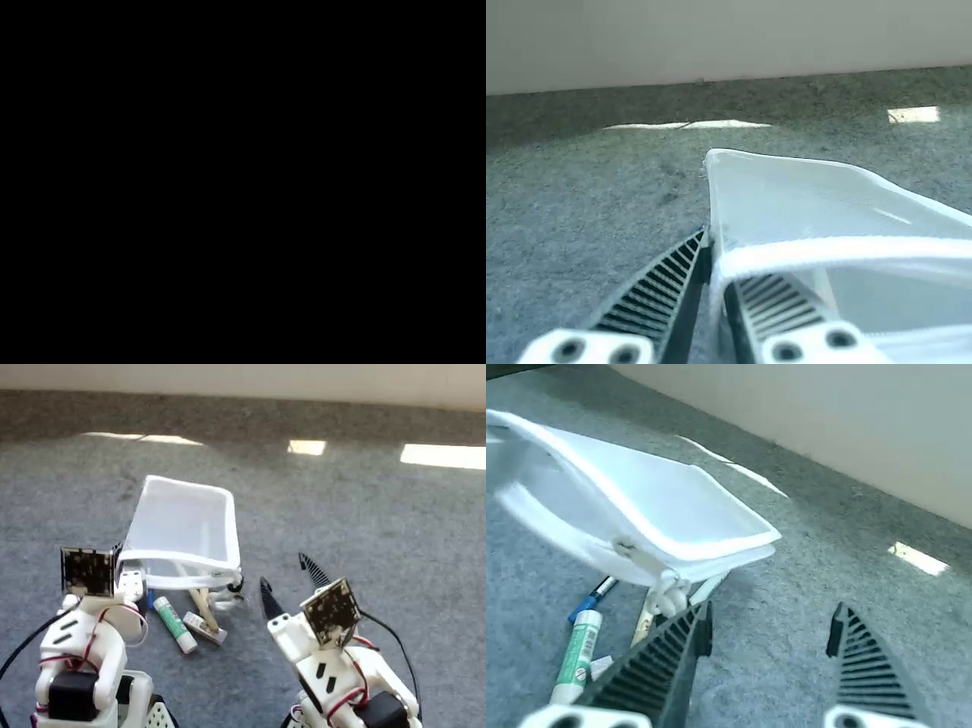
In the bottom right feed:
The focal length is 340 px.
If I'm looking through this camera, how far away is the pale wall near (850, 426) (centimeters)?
It's about 47.0 centimeters away.
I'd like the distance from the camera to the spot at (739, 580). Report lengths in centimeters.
It's roughly 33.7 centimeters from the lens.
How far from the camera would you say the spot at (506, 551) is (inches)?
The depth is 13.0 inches.
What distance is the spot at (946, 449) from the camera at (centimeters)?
That's 42.6 centimeters.
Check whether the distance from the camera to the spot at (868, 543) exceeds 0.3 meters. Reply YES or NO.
YES.
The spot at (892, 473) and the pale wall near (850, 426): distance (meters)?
I'd say 0.089 meters.
